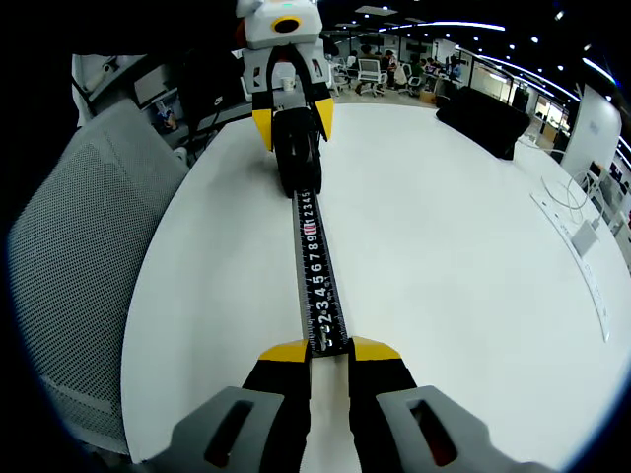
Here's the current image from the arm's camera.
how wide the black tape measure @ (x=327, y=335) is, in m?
0.025 m
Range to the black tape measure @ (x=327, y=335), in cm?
12.1 cm
